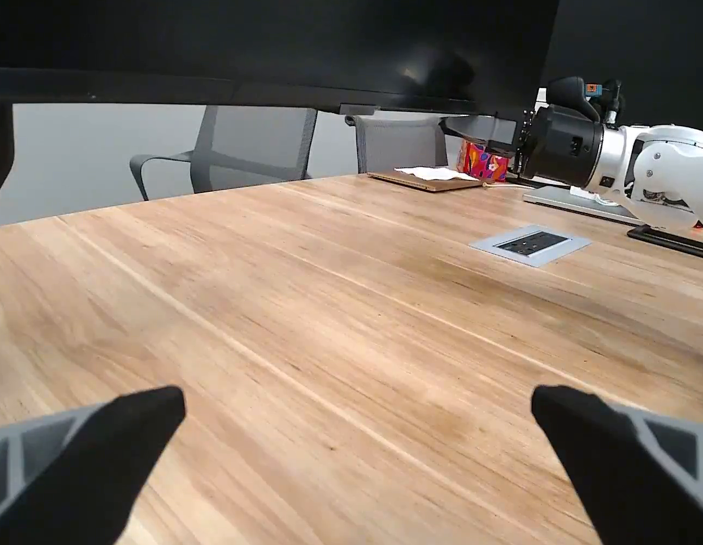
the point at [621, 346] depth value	53.8 cm.
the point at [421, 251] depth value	77.5 cm.
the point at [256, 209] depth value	91.5 cm.
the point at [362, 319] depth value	54.7 cm.
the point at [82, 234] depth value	71.1 cm.
